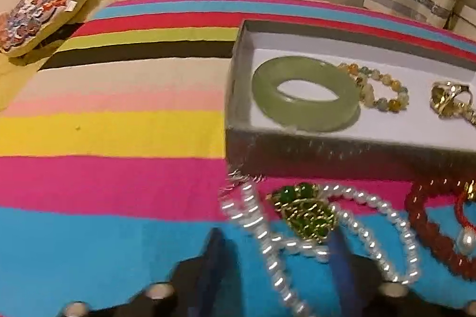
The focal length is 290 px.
Which way, left or right, should the green-gold pendant be dragged across the image to reach the striped cloth at [90, 189]?
=> left
Is the green-gold pendant thinner than 5 cm in width? (yes/no)
=> yes
